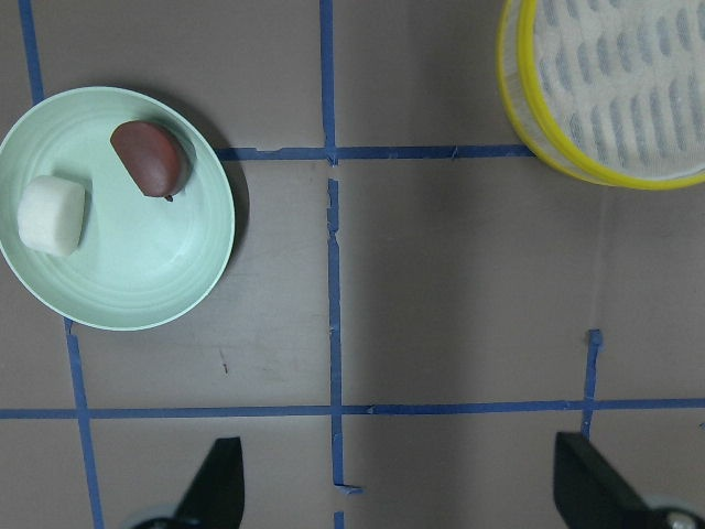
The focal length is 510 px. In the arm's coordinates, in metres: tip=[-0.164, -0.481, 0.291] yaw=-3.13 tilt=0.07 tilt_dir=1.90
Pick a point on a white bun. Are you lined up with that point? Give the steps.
White bun: pixel (51, 215)
Where the gripper would land: (364, 271)
Gap right in the picture ≈ -0.247 m
Gap up in the picture ≈ 0.059 m
Picture right, in the arm's axes = (cos(yaw), sin(yaw)) = (cos(-3.13), sin(-3.13)) = (-1.000, -0.012)
Picture up, in the arm's axes = (-sin(yaw), cos(yaw)) = (0.012, -1.000)
Move = gap right × picture right + gap up × picture up = -0.247 × (-1.000, -0.012) + 0.059 × (0.012, -1.000) = (0.248, -0.056) m
Goal = tip + move = (-0.164, -0.481) + (0.248, -0.056) = (0.084, -0.537) m
Distance to move = √(0.248² + (-0.056)²) = 0.254 m
Lined up (within 0.02 m)? 0.254 ≥ 0.02, so no
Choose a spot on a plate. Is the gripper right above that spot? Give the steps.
Plate: pixel (166, 277)
Where the gripper would land: (364, 271)
Gap right in the picture ≈ -0.174 m
Gap up in the picture ≈ 0.000 m
Picture right, in the arm's axes = (cos(yaw), sin(yaw)) = (cos(-3.13), sin(-3.13)) = (-1.000, -0.012)
Picture up, in the arm's axes = (-sin(yaw), cos(yaw)) = (0.012, -1.000)
Move = gap right × picture right + gap up × picture up = -0.174 × (-1.000, -0.012) + 0.000 × (0.012, -1.000) = (0.174, 0.002) m
Goal = tip + move = (-0.164, -0.481) + (0.174, 0.002) = (0.010, -0.479) m
Distance to move = √(0.174² + 0.002²) = 0.174 m
Lined up (within 0.02 m)? 0.174 ≥ 0.02, so no
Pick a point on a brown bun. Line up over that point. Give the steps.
Brown bun: pixel (148, 157)
Where the gripper would land: (364, 271)
Gap right in the picture ≈ -0.165 m
Gap up in the picture ≈ 0.102 m
Picture right, in the arm's axes = (cos(yaw), sin(yaw)) = (cos(-3.13), sin(-3.13)) = (-1.000, -0.012)
Picture up, in the arm's axes = (-sin(yaw), cos(yaw)) = (0.012, -1.000)
Move = gap right × picture right + gap up × picture up = -0.165 × (-1.000, -0.012) + 0.102 × (0.012, -1.000) = (0.166, -0.100) m
Goal = tip + move = (-0.164, -0.481) + (0.166, -0.100) = (0.002, -0.581) m
Distance to move = √(0.166² + (-0.100)²) = 0.194 m
Already lined up (within 0.02 m)? 0.194 ≥ 0.02, so no
